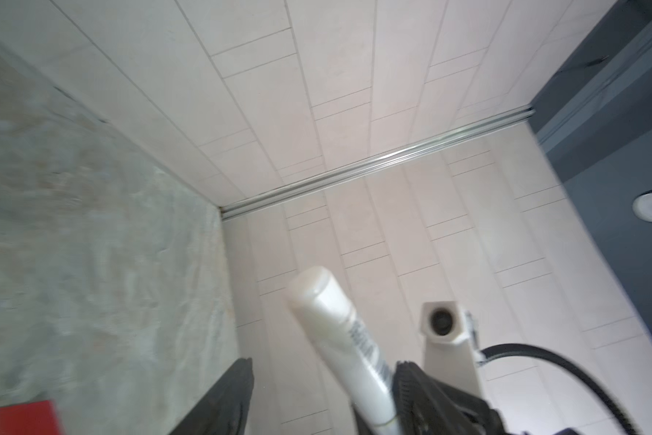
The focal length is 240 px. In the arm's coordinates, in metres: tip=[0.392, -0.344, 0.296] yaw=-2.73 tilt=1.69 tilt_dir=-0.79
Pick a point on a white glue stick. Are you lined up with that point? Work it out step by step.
White glue stick: pixel (359, 374)
Spot straight below the gripper: left of the image
Error right in the image ~ 0.011 m
Error up in the image ~ 0.007 m
Image right, in the arm's axes = (cos(yaw), sin(yaw)) = (cos(-2.73), sin(-2.73)) = (-0.916, -0.400)
Image up, in the arm's axes = (-sin(yaw), cos(yaw)) = (0.400, -0.916)
Move = error right * image right + error up * image up = 0.011 * (-0.916, -0.400) + 0.007 * (0.400, -0.916) = (-0.007, -0.011) m
Target = tip + move = (0.392, -0.344) + (-0.007, -0.011) = (0.385, -0.355) m
Distance to move = sqrt((-0.007)**2 + (-0.011)**2) = 0.013 m
Lined up (within 0.02 m)? 0.013 < 0.02, so yes
